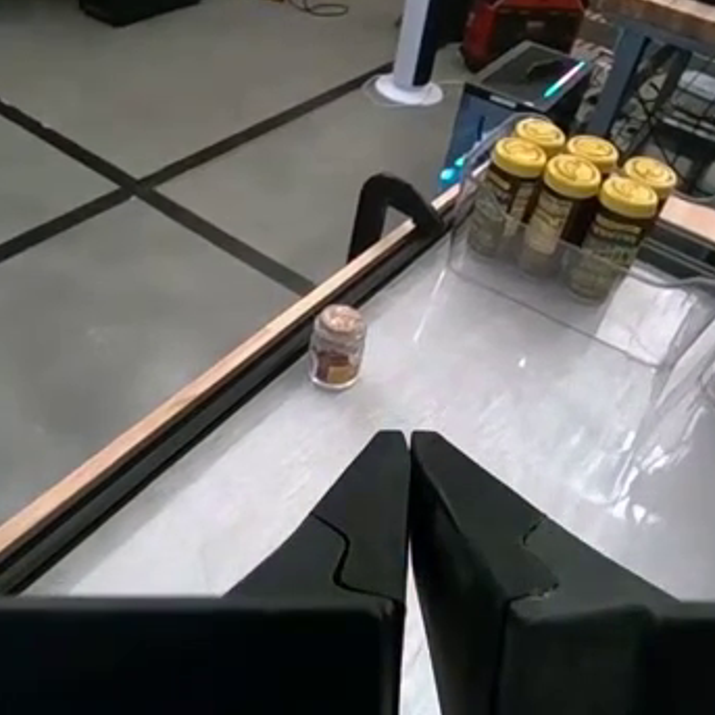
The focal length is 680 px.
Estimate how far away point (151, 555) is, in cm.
41.3
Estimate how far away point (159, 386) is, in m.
1.617
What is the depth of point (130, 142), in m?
2.416
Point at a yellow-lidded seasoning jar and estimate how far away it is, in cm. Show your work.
Location: (565, 203)
Endpoints: (542, 274), (580, 159)
Apparent size = √((580 − 542)² + (274 − 159)²) = 121 px
Physical size ≈ 10.8 cm
Distance from the camera = focal length × physical size ÷ apparent size = 680 × 10.8 ÷ 121 = 60.7 cm
